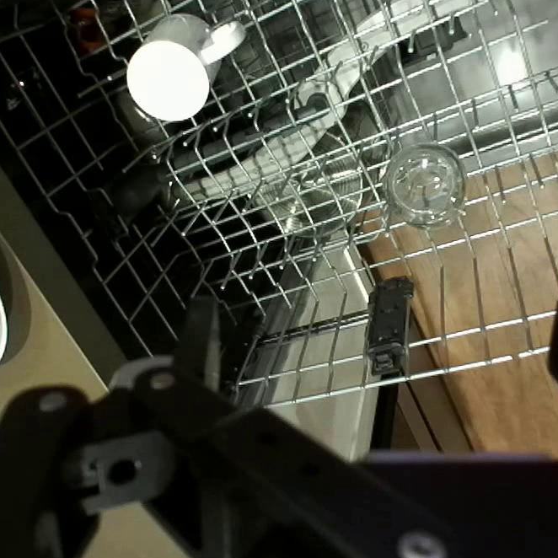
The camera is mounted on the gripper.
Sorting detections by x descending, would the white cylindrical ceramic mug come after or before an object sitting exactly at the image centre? after
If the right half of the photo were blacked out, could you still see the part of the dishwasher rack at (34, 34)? yes
